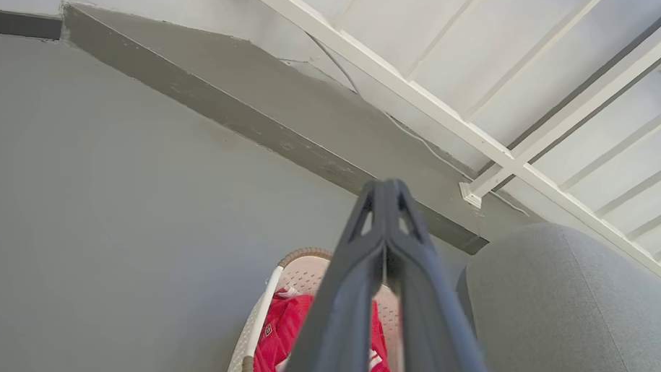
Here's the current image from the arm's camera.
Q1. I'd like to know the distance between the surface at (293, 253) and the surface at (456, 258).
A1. approximately 0.582 metres

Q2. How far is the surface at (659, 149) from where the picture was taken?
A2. approximately 0.872 metres

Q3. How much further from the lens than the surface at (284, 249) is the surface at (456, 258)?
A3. approximately 0.259 metres

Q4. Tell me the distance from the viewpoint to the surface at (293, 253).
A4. approximately 0.476 metres

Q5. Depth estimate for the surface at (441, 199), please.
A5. approximately 0.913 metres

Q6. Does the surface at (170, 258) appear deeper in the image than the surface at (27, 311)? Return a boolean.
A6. true

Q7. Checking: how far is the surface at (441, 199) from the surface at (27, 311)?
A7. approximately 0.808 metres

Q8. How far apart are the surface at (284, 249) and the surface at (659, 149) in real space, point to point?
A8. approximately 1.049 metres

